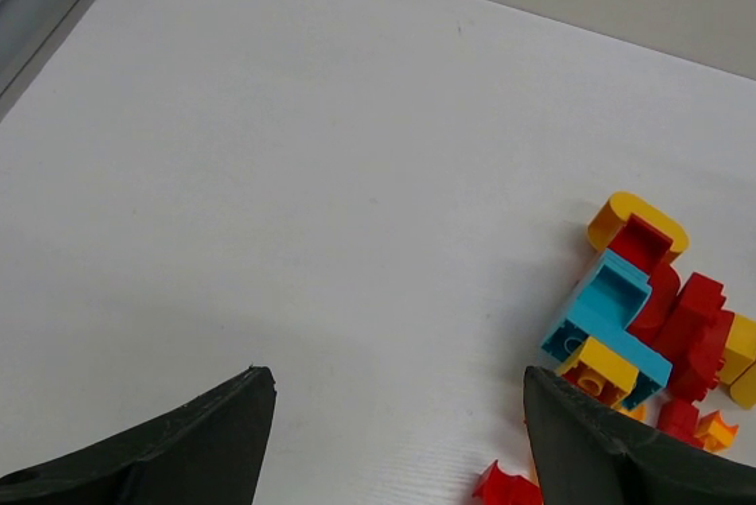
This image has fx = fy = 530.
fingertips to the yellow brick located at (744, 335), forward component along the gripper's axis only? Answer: 118 mm
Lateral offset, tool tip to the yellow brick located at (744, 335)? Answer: Right by 215 mm
